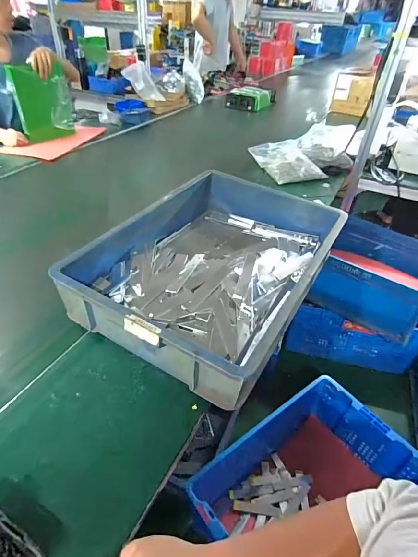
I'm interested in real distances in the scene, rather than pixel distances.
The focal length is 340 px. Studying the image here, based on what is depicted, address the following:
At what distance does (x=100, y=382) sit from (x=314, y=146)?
1341 millimetres

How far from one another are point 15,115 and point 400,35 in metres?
1.72

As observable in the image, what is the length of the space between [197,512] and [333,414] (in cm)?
54.7

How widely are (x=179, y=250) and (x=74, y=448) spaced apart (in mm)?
547

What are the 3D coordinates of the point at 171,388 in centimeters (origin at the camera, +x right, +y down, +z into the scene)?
(-6.7, 19.3, 58.9)

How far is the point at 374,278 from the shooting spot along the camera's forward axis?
127.5 cm

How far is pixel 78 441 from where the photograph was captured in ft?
1.72

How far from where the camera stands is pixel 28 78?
1419 millimetres

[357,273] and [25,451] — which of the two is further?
[357,273]

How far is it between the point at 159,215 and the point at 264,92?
1.97m

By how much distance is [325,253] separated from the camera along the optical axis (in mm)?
768

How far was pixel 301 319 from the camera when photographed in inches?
61.81

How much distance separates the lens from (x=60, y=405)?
1.840ft

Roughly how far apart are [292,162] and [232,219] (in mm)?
561

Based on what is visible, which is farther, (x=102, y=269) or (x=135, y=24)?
(x=135, y=24)

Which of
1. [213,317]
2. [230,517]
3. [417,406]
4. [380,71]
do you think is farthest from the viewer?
[417,406]

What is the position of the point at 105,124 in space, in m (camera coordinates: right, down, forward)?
(-0.579, -0.861, 1.903)

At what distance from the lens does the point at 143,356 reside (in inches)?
24.95

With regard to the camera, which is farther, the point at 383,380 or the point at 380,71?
the point at 383,380

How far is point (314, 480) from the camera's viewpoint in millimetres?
1187

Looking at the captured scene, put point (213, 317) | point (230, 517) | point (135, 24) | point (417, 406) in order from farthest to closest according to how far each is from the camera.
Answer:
1. point (135, 24)
2. point (417, 406)
3. point (230, 517)
4. point (213, 317)

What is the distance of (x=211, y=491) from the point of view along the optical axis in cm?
113.0

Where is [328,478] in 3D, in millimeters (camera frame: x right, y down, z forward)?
(410, 689, 1168)
